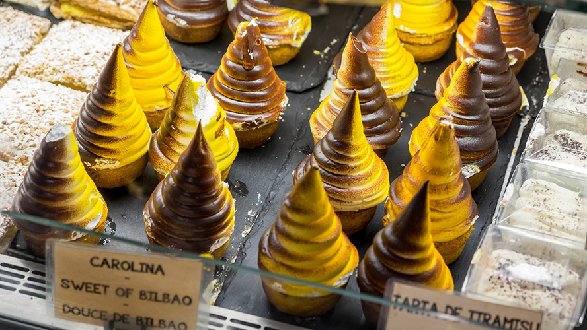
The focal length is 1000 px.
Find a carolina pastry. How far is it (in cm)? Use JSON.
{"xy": [307, 251], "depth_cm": 69.4}
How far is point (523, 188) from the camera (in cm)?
79.1
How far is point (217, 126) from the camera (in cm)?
83.2
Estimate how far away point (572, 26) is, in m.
0.919
